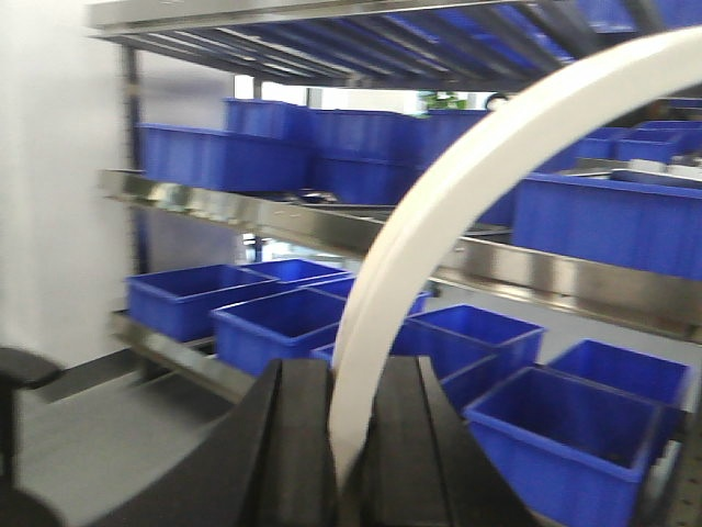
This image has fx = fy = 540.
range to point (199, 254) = 8.1 ft
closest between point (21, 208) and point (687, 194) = point (687, 194)
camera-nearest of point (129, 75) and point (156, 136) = point (156, 136)
